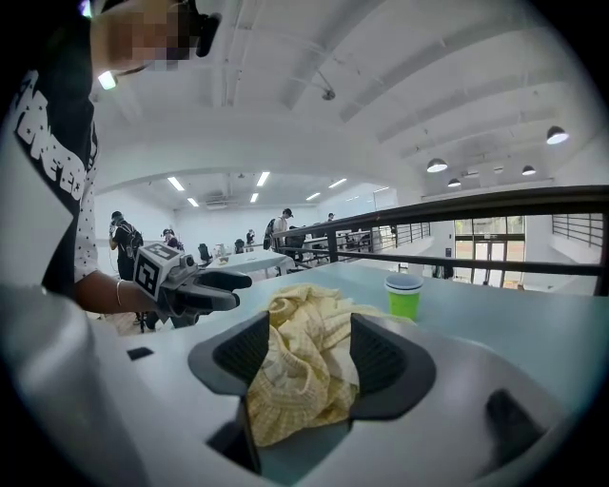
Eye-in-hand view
Depth to the point at [438, 196], please. Roughly is fine. Tell me briefly.
=> Looks like 4.8 meters.
is the point at [427, 156] nearer to camera compared to the point at [258, 117]
True or false?
=> false
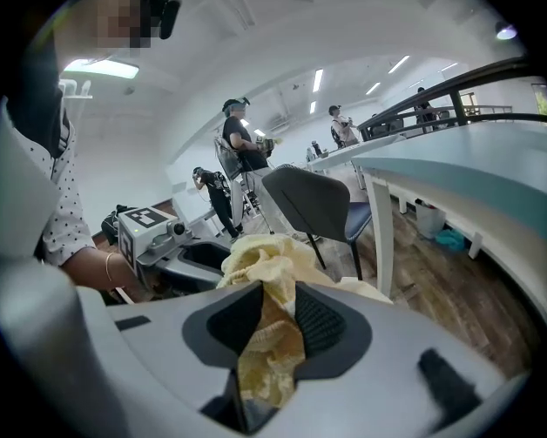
Depth to the point at [261, 226], please. Roughly is fine. Tell me briefly.
=> Looks like 2.8 meters.
is the point at [370, 261] nearer to camera compared to the point at [205, 162]
True or false?
=> true
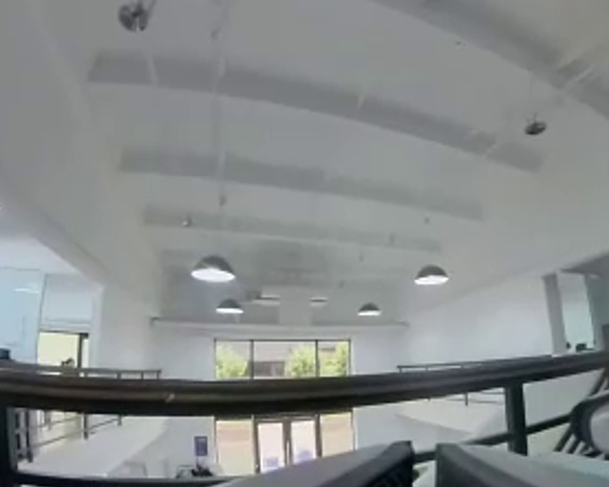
Depth to the railing at pixel [162, 393], please. Roughly is fine. Tell me briefly.
=> Looks like 0.7 meters.
is the point at [349, 16] nearer to camera compared to the point at [433, 12]
True or false?
=> false
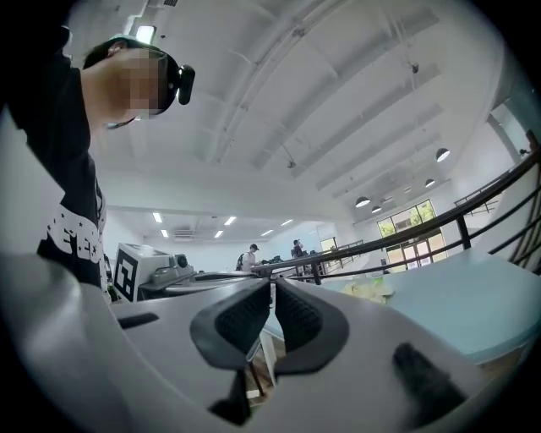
Depth to the point at [270, 115], please. Roughly is fine. Tell me briefly.
=> Looks like 2.2 meters.
is the point at [324, 260] nearer to camera compared to the clothes at pixel [373, 291]
True or false?
=> false
